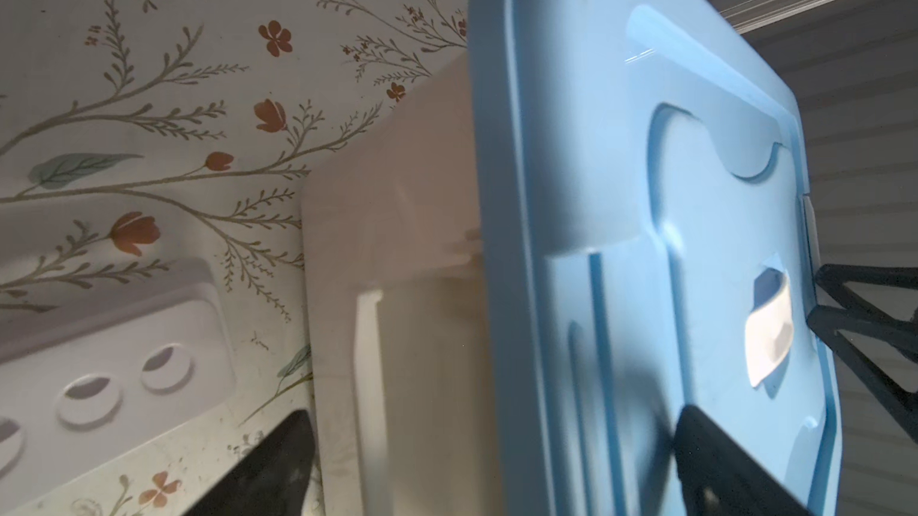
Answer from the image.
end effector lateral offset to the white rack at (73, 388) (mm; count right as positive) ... -119
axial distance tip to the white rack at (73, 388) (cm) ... 2.1
